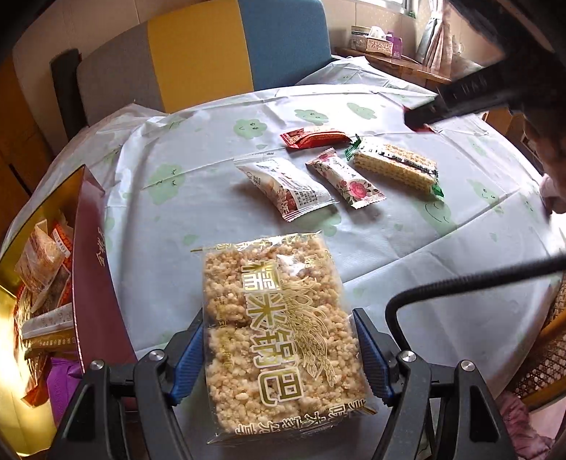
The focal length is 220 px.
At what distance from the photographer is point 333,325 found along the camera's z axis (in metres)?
0.088

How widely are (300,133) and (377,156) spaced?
8.8 cm

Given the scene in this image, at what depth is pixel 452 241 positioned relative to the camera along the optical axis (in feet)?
0.493

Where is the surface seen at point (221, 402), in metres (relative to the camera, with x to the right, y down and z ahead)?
(-0.023, 0.065, 0.064)

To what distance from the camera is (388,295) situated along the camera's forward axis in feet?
0.416

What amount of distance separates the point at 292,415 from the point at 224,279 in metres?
0.070

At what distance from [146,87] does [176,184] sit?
31.73 inches

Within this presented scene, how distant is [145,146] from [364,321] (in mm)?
347

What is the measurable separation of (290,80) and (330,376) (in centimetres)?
100.0

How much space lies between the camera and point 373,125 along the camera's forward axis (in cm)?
28.3

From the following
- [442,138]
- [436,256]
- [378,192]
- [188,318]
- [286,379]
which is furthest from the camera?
[442,138]

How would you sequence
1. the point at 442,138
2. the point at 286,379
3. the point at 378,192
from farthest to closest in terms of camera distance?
1. the point at 442,138
2. the point at 378,192
3. the point at 286,379

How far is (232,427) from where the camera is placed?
56 millimetres

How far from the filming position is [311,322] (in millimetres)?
88

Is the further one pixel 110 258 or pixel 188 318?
pixel 110 258

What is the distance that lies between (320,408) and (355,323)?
4.2 centimetres

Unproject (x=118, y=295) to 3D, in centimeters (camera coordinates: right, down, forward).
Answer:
(-12.7, 4.7, 13.2)

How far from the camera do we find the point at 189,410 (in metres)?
0.085

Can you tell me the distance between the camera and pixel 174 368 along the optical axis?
6.0cm

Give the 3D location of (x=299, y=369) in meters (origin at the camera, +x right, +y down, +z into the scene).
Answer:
(0.007, 0.054, 0.074)

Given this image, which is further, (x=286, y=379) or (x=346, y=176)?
(x=346, y=176)

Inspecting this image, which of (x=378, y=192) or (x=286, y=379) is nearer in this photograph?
(x=286, y=379)

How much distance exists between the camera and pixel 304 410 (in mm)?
62
